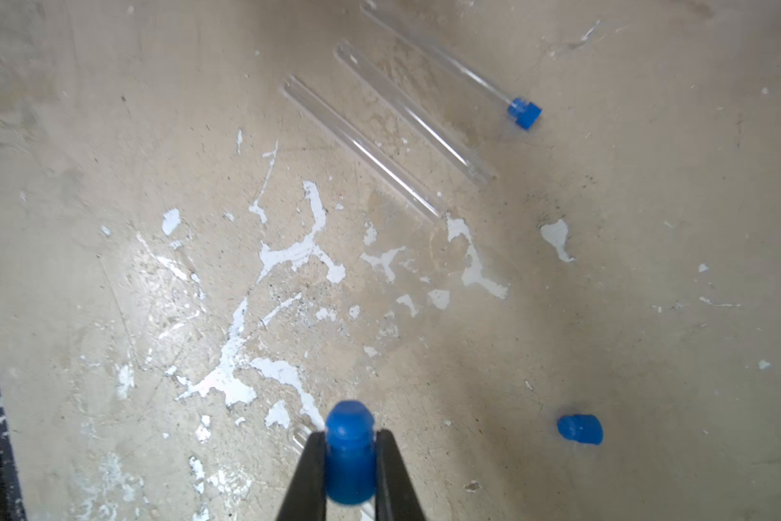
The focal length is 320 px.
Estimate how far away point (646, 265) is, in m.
0.23
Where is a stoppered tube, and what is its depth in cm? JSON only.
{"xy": [449, 58], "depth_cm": 25.4}
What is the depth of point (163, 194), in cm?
22.4
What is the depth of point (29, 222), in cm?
21.6
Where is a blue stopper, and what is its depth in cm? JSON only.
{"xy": [350, 455], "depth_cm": 8.3}
